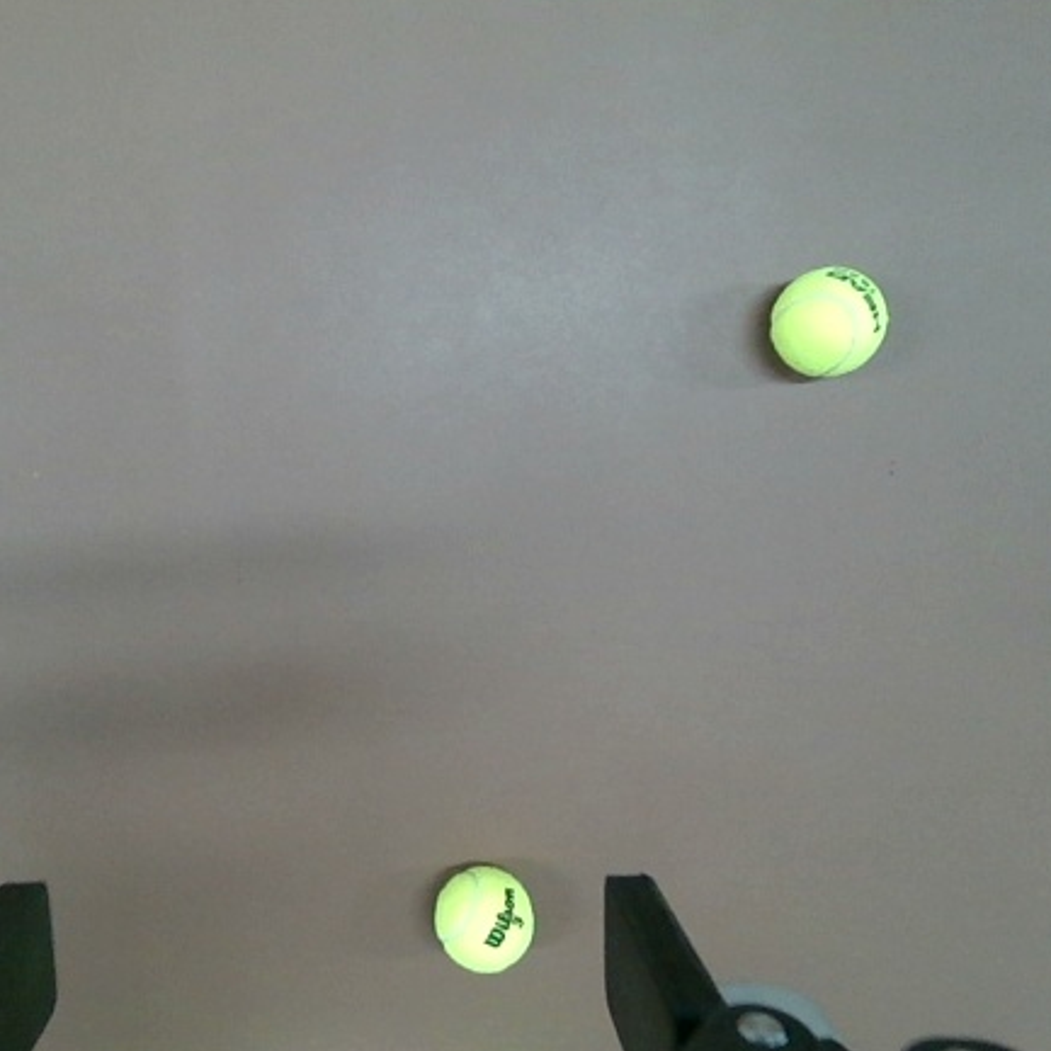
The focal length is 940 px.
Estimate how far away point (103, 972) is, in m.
0.690
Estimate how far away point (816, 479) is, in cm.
62.8
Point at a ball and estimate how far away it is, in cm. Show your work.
Location: (484, 918)
Edge pixels: (484, 865), (484, 974)
Size in the image = 974 - 865 = 109 px
Physical size: about 7.0 cm
Distance = focal length * physical size / size in the image = 940 * 7.0 / 109 = 60.4 cm
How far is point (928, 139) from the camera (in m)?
0.593
